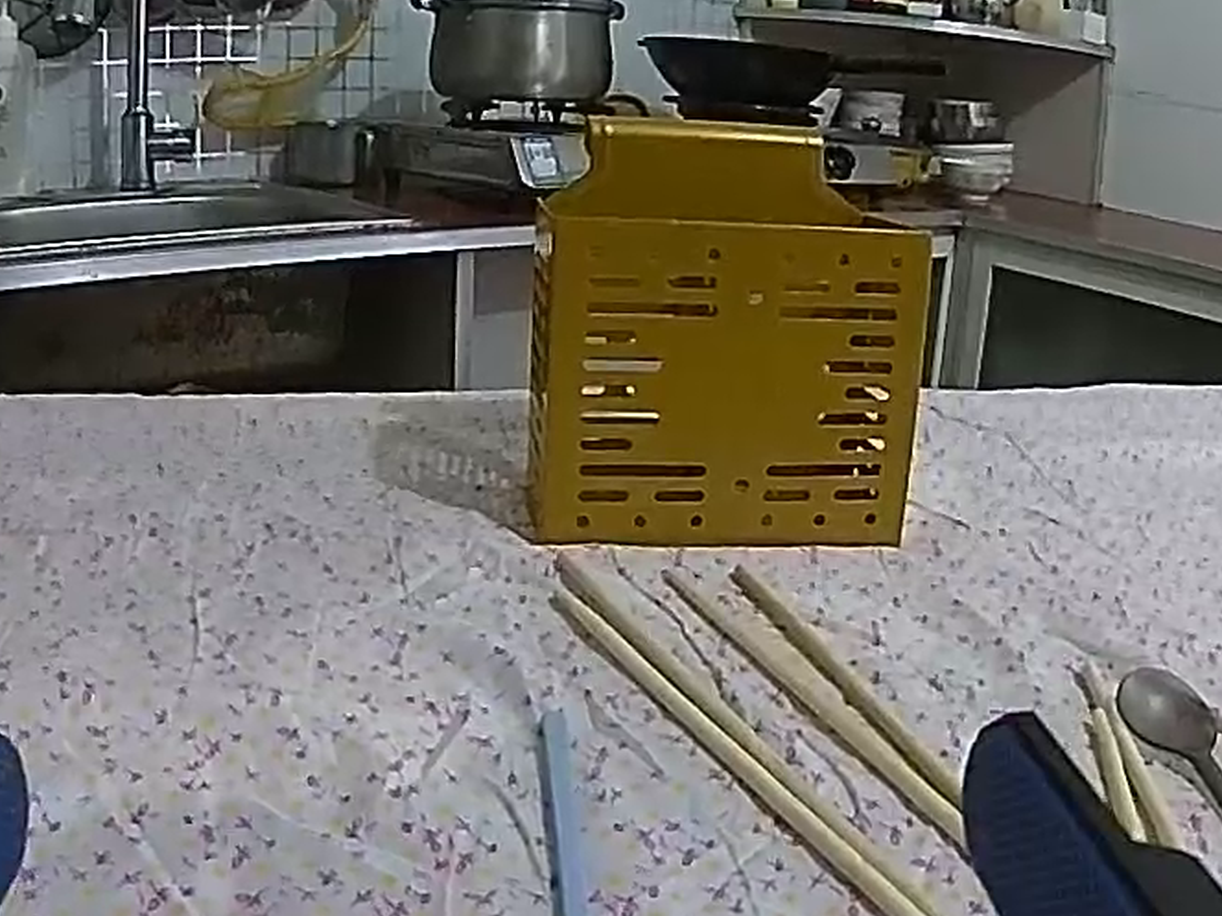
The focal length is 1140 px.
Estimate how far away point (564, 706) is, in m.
0.332
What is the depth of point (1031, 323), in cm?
160.1
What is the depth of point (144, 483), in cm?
48.1
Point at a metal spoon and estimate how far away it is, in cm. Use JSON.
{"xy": [1191, 743], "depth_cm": 28.8}
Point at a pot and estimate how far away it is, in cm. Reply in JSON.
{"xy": [518, 34], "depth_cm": 138.6}
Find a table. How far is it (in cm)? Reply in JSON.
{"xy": [159, 568], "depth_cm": 40.5}
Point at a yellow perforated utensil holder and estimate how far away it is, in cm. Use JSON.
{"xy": [725, 347], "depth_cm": 42.3}
